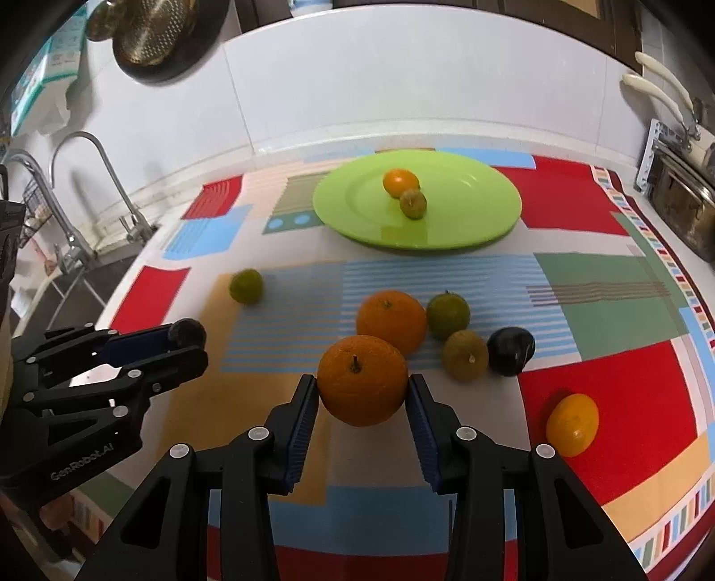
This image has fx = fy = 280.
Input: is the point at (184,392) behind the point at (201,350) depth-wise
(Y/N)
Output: Y
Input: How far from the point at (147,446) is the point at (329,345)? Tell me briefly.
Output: approx 16.0 cm
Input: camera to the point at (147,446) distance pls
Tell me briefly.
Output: 13.4 cm or so.
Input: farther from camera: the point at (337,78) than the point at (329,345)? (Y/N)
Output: Y
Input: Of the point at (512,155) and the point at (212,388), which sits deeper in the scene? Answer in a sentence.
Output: The more distant is the point at (512,155).
